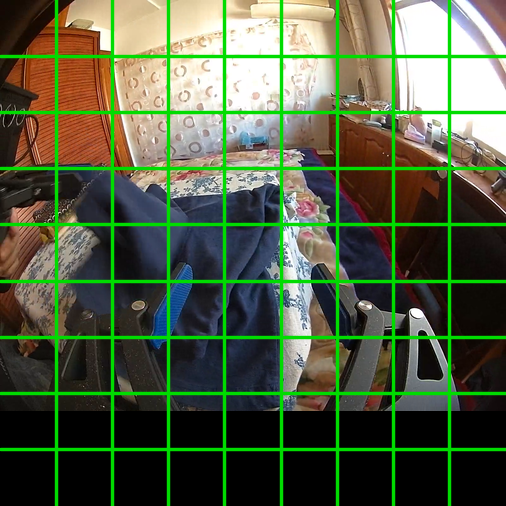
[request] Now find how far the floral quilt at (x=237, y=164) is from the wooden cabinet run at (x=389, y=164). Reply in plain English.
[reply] Straight-line distance, the wooden cabinet run at (x=389, y=164) to the floral quilt at (x=237, y=164): 98.5 centimetres.
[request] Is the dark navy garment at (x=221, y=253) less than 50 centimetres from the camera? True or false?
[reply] True.
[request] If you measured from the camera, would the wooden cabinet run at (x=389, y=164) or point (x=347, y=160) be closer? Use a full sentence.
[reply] The wooden cabinet run at (x=389, y=164) and point (x=347, y=160) differ in depth, and the closer of them is the wooden cabinet run at (x=389, y=164).
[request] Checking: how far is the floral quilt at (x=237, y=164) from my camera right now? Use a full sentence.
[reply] From the lens, the floral quilt at (x=237, y=164) is about 124.4 centimetres away.
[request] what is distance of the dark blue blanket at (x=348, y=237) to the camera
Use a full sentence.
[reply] The dark blue blanket at (x=348, y=237) has a depth from the camera of 59.7 centimetres.
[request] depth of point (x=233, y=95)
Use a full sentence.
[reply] From the viewpoint of this photo, point (x=233, y=95) is 171.7 centimetres away.
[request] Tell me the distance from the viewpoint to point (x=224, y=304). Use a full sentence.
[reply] Along the camera's viewing axis, point (x=224, y=304) is 17.1 centimetres out.
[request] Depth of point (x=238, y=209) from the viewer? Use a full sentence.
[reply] Point (x=238, y=209) lies at roughly 29.2 centimetres from the camera.
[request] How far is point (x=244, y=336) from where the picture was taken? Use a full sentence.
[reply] The depth of point (x=244, y=336) is 15.2 centimetres.
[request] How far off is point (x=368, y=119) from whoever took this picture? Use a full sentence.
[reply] Measured from the camera, point (x=368, y=119) is 117.6 centimetres away.
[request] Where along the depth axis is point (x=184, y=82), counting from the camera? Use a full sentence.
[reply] As far as I can tell, point (x=184, y=82) is 161.0 centimetres from the camera.
